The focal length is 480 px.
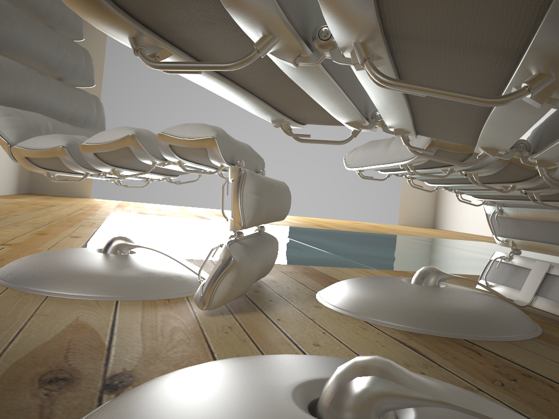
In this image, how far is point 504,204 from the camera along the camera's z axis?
4.70 ft

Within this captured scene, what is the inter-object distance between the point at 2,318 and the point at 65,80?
34.8 inches

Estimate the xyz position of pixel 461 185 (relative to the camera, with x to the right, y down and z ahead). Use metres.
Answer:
(0.48, -0.02, 1.29)

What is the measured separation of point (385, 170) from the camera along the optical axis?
4.46 ft

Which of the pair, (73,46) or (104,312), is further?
(73,46)

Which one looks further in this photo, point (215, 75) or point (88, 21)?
point (215, 75)

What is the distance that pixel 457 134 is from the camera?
54cm

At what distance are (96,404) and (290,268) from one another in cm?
123

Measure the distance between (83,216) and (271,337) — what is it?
264cm

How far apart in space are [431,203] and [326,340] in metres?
7.33

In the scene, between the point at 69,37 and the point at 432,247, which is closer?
the point at 69,37

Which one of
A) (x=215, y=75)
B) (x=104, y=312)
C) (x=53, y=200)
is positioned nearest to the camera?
(x=215, y=75)

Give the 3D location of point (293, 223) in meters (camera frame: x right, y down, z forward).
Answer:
(0.15, 0.29, 4.89)

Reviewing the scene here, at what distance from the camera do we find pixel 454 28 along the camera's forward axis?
0.80 feet

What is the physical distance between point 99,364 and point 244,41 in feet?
1.68

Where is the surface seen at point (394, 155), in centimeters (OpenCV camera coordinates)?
(26, -9, 111)

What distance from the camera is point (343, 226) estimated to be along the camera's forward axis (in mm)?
5344

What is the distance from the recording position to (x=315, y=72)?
37cm

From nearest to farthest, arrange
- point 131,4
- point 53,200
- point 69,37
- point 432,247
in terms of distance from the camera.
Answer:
1. point 131,4
2. point 69,37
3. point 432,247
4. point 53,200

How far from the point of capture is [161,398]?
0.46 meters

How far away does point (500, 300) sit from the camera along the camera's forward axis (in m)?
1.20

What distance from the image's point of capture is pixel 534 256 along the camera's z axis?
11.6 ft

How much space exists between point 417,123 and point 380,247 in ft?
8.31
